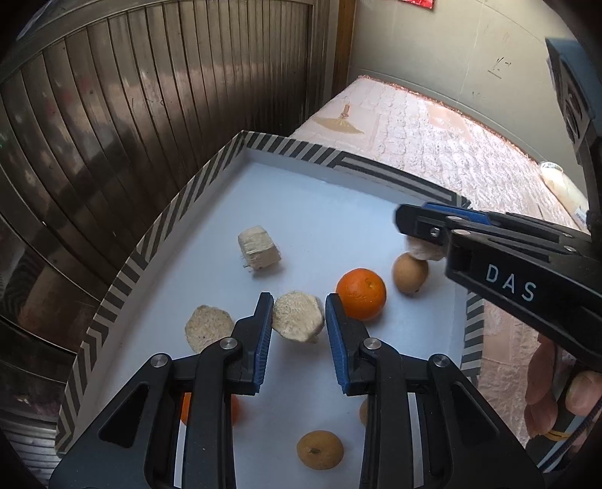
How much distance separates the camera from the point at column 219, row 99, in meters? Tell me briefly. Along the camera's viewing axis, the point at column 219, row 99 is 0.26 meters out.
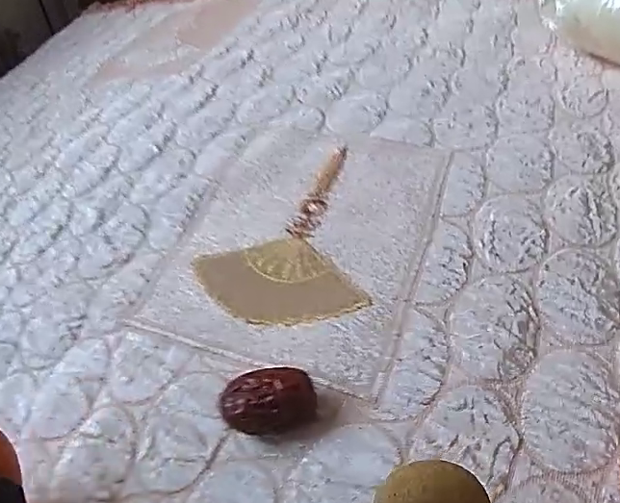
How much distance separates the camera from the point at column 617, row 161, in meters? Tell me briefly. Along the camera's viewing axis, the point at column 617, row 161 is 0.24 meters out.
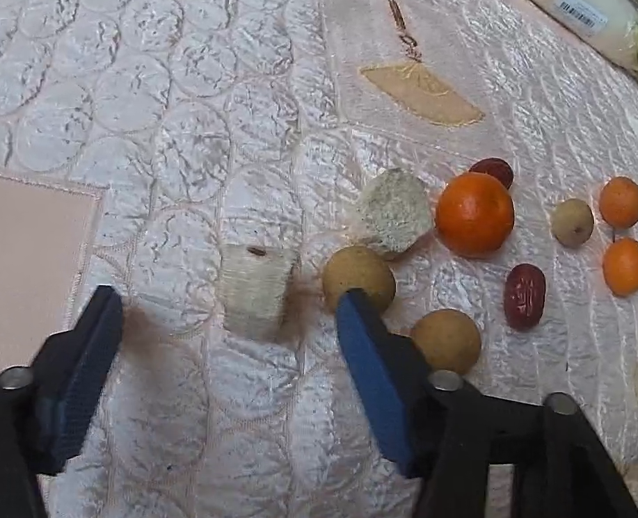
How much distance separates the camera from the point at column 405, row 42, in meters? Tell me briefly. Along the camera's viewing axis, the point at column 405, row 42 is 0.22 meters out.
